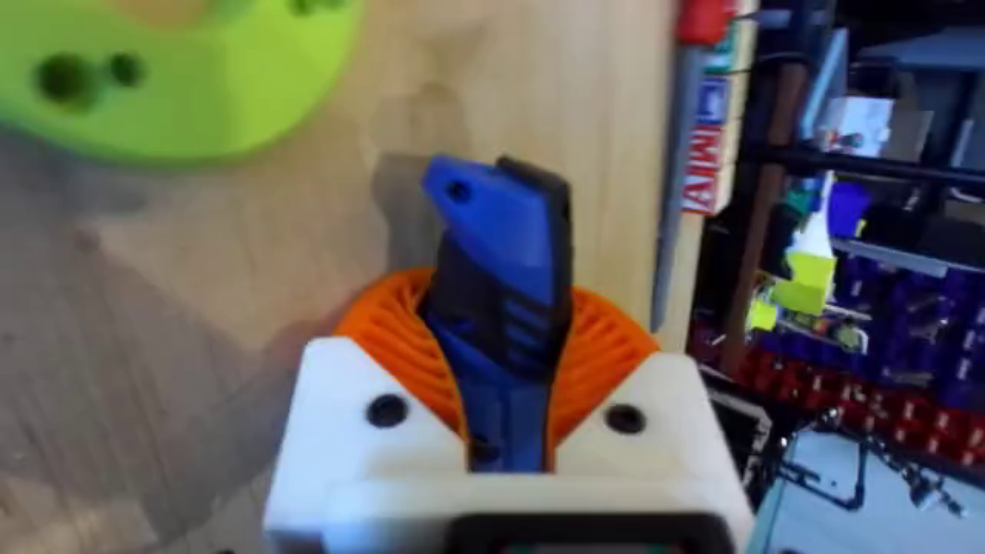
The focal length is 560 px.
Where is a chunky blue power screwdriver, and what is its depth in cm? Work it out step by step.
Location: (500, 293)
Edge pixels: (422, 314), (570, 314)
Apparent size = 570 - 422 = 148 px
Actual size ≈ 4.6 cm
Depth = focal length · actual size / apparent size = 560 · 4.6 / 148 = 17.4 cm
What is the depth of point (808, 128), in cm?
113.6
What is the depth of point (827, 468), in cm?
186.2
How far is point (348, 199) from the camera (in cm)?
16.6
